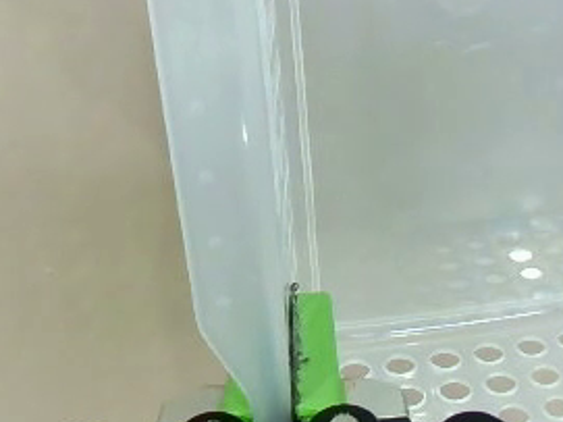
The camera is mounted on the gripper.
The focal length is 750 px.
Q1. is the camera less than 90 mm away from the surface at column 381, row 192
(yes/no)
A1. No

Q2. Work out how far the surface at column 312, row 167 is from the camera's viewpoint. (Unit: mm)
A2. 187 mm

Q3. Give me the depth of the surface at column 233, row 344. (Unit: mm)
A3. 108 mm

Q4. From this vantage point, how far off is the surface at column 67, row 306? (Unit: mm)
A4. 222 mm

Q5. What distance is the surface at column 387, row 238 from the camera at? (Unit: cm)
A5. 19.6 cm

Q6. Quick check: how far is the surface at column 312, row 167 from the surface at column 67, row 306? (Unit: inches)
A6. 3.5 in

